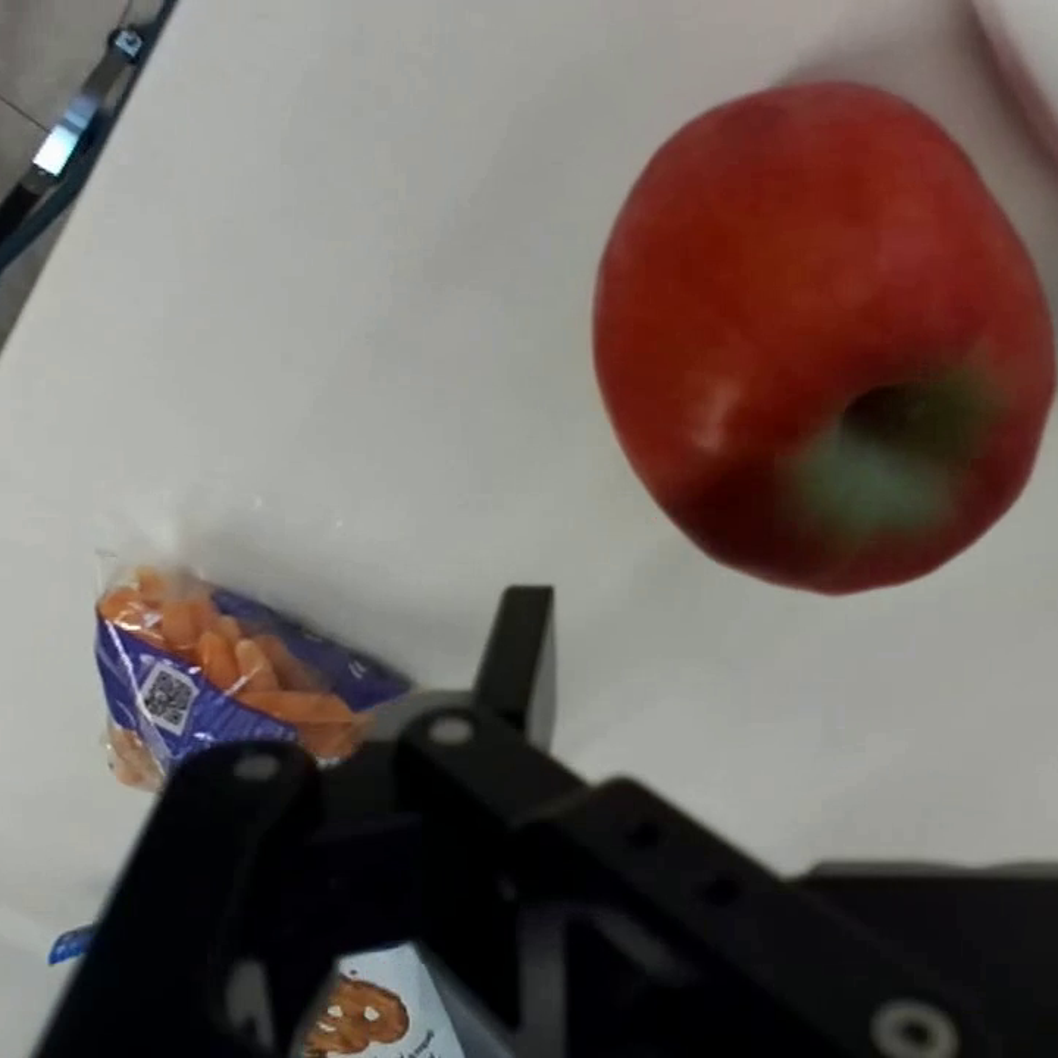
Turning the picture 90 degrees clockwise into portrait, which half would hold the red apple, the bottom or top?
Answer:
Bottom
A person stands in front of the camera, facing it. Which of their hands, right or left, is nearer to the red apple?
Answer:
Left
